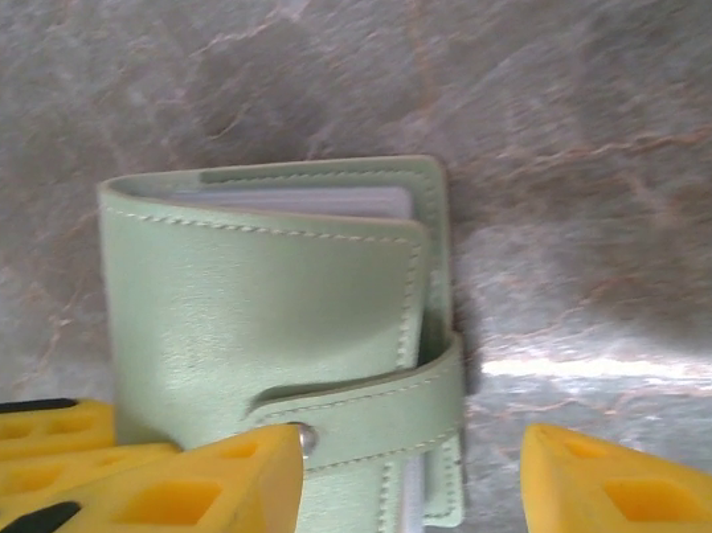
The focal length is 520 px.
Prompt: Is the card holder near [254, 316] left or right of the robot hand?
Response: It's left for the card holder near [254, 316].

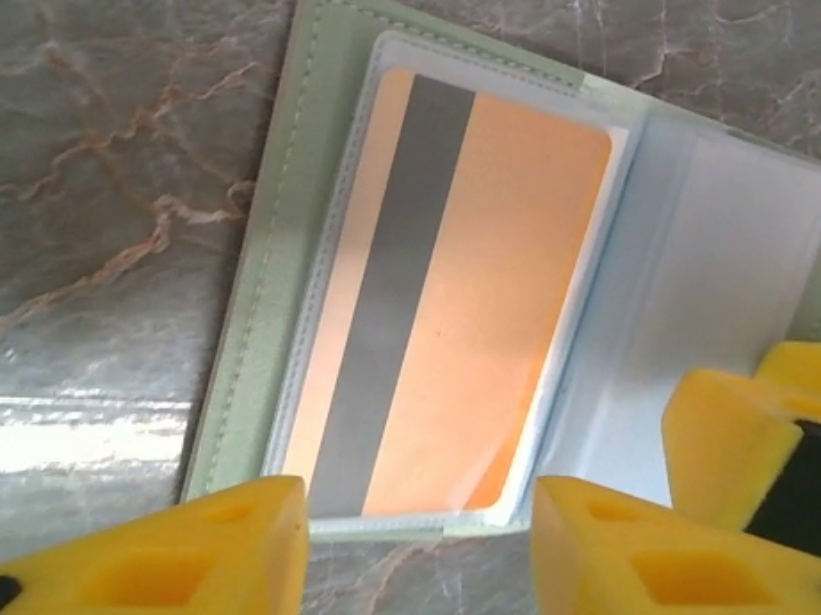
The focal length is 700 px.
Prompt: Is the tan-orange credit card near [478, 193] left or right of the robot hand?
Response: It's right for the tan-orange credit card near [478, 193].

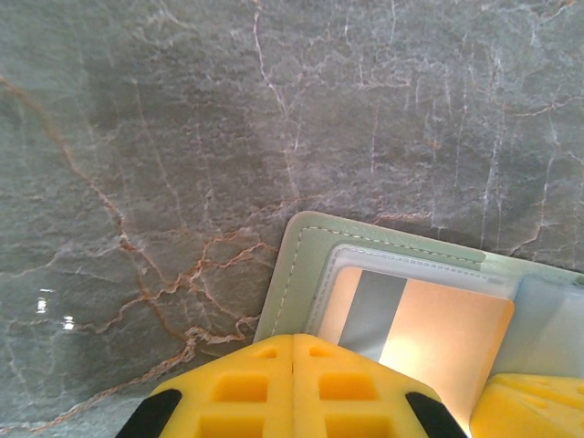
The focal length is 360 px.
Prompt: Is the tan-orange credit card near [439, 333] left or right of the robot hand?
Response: It's right for the tan-orange credit card near [439, 333].

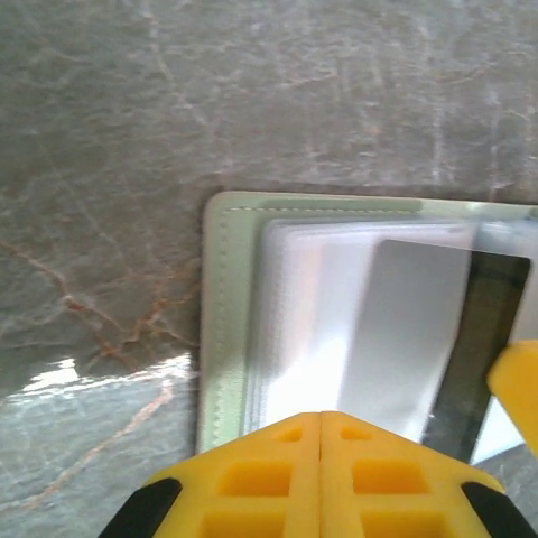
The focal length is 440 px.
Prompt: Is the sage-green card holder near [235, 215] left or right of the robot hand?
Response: It's left for the sage-green card holder near [235, 215].

